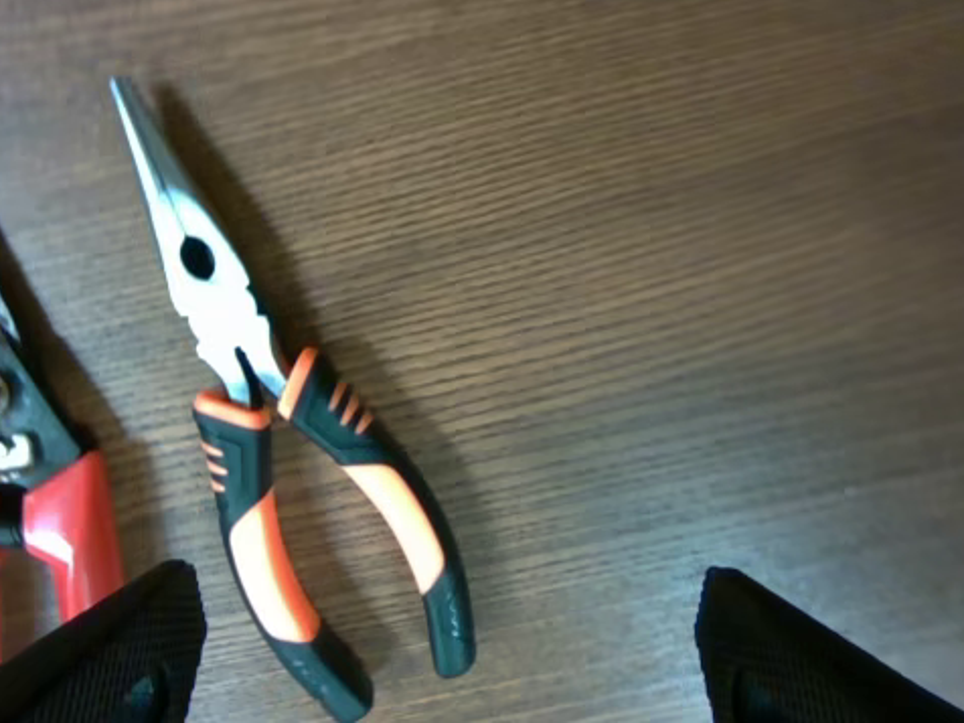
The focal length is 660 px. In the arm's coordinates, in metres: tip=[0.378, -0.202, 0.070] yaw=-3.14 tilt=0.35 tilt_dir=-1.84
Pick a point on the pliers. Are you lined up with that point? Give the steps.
Pliers: at (318, 402)
Spot straight below the gripper: (423, 472)
Error right in the image: about -0.025 m
Error up in the image: about 0.019 m
Image right, in the arm's axes = (cos(yaw), sin(yaw)) = (cos(-3.14), sin(-3.14)) = (-1.000, -0.002)
Image up, in the arm's axes = (-sin(yaw), cos(yaw)) = (0.002, -1.000)
Move = error right * image right + error up * image up = -0.025 * (-1.000, -0.002) + 0.019 * (0.002, -1.000) = (0.025, -0.019) m
Target = tip + move = (0.378, -0.202) + (0.025, -0.019) = (0.403, -0.221) m
Distance to move = sqrt(0.025^2 + (-0.019)^2) = 0.031 m
Lined up (within 0.02 m)? 0.031 >= 0.02, so no
